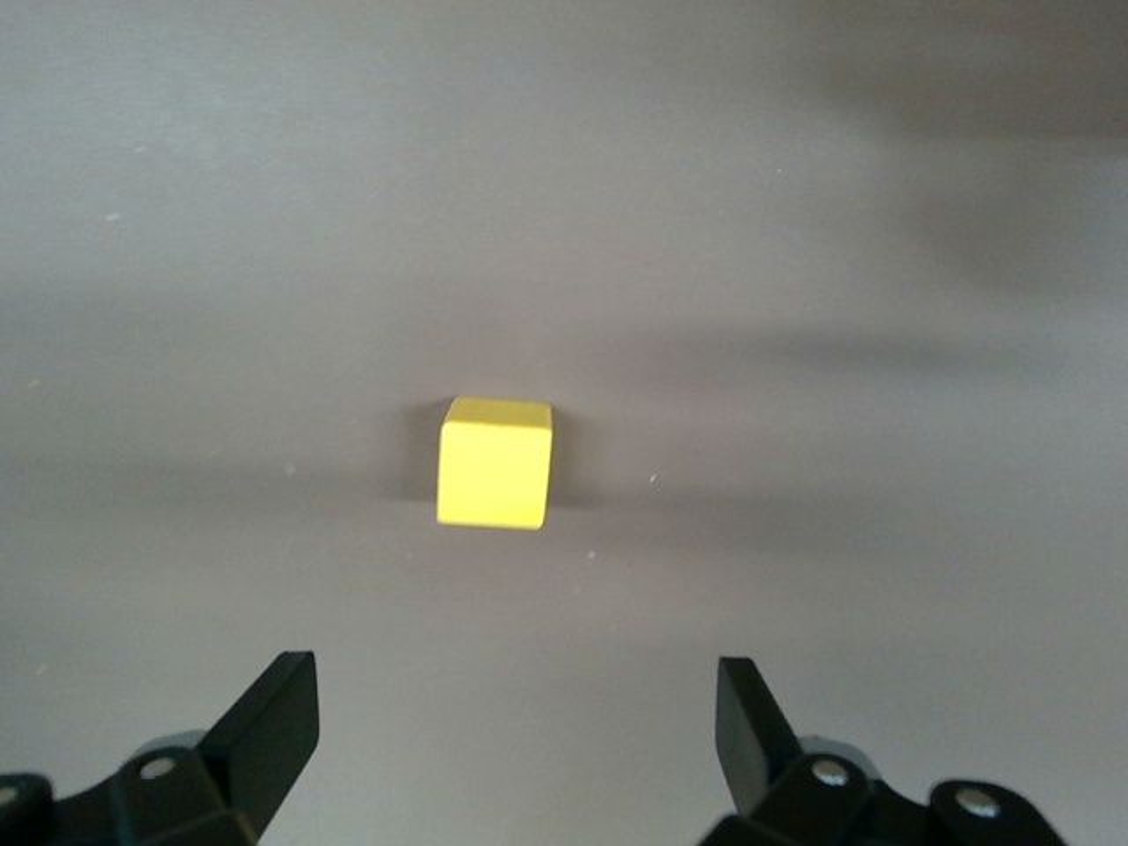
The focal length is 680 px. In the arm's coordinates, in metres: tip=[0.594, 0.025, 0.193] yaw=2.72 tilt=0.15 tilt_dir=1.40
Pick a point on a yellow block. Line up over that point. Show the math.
Yellow block: pixel (496, 445)
Where the gripper would land: (528, 469)
Error right in the image ≈ -0.015 m
Error up in the image ≈ 0.012 m
Image right, in the arm's axes = (cos(yaw), sin(yaw)) = (cos(2.72), sin(2.72)) = (-0.912, 0.409)
Image up, in the arm's axes = (-sin(yaw), cos(yaw)) = (-0.409, -0.912)
Move = error right * image right + error up * image up = -0.015 * (-0.912, 0.409) + 0.012 * (-0.409, -0.912) = (0.009, -0.017) m
Target = tip + move = (0.594, 0.025) + (0.009, -0.017) = (0.603, 0.008) m
Distance to move = sqrt(0.009^2 + (-0.017)^2) = 0.019 m
Lined up before moving (within 0.02 m)? 0.019 < 0.02, so yes
